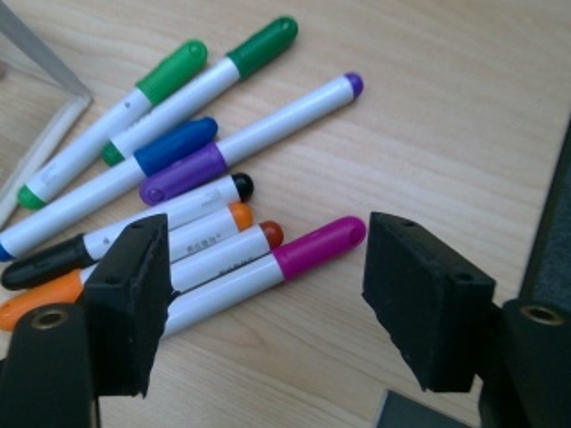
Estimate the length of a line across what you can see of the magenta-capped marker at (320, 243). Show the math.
True size ≈ 1.5 cm
Edge pixels: (314, 230), (328, 259)
Size in pixels = sqrt((328 - 314)^2 + (259 - 230)^2) = 32 px
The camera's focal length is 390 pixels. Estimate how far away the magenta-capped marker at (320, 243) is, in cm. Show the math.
Depth = focal length * true size / size in pixels = 390 * 1.5 / 32 = 18.3 cm
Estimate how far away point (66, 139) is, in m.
0.23
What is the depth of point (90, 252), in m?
0.19
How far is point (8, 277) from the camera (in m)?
0.19
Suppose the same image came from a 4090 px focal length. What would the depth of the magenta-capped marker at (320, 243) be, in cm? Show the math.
Depth = focal length * true size / size in pixels = 4090 * 1.5 / 32 = 191.7 cm
